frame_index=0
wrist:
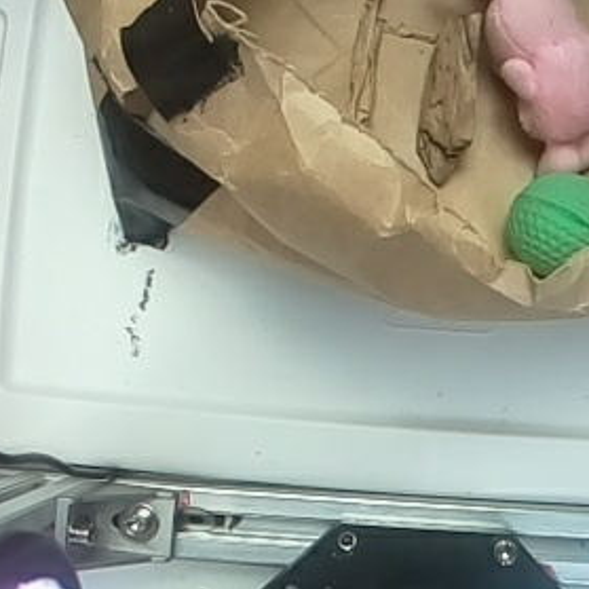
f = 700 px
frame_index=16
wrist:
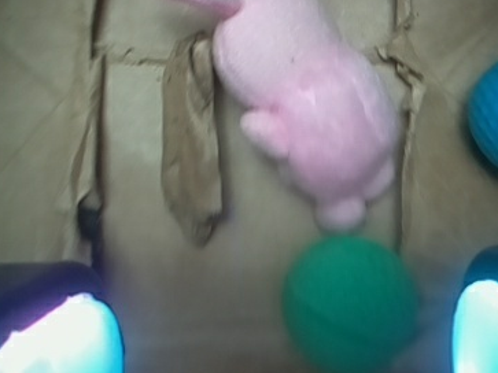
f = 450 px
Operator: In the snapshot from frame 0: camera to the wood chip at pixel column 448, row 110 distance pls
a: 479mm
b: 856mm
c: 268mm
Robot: c: 268mm
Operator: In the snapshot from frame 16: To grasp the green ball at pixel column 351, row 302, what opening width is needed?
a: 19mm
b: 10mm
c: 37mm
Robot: c: 37mm
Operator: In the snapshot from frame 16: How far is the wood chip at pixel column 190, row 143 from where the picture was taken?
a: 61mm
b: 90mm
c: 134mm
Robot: c: 134mm
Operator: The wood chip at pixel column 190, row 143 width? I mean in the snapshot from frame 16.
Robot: 17mm.
